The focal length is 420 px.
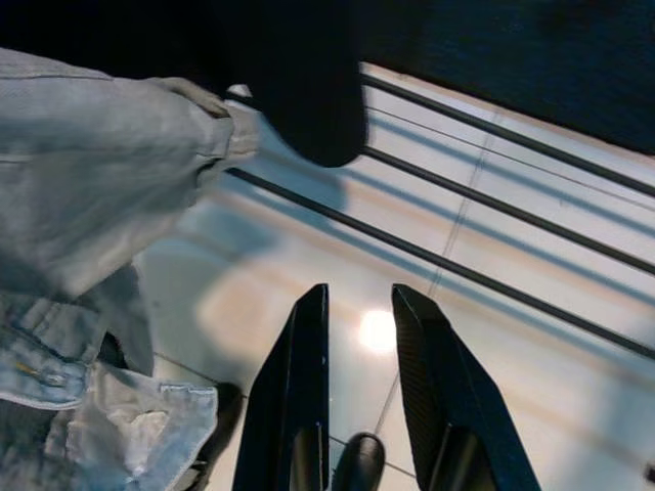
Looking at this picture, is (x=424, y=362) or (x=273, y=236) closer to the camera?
(x=424, y=362)

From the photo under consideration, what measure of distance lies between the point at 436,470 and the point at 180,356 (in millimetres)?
715

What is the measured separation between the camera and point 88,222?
0.207 meters

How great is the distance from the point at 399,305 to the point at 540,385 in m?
0.636

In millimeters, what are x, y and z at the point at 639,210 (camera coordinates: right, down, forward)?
(509, -51, 675)

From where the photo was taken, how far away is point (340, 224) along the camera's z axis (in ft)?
2.339

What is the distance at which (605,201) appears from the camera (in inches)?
26.94

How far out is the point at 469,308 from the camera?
65.9cm

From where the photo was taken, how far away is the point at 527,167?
2.341 feet

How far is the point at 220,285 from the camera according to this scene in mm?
736

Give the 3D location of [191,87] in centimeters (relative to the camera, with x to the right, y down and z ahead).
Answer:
(-8.0, -9.2, 24.8)

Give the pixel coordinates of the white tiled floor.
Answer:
[491,308]

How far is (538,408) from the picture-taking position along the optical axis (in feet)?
2.031

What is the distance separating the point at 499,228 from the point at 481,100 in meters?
0.238

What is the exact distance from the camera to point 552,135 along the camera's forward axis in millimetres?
719

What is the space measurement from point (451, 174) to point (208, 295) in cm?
47.4

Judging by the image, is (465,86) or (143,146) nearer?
(143,146)

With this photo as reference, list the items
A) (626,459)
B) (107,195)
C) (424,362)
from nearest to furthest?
(424,362)
(107,195)
(626,459)
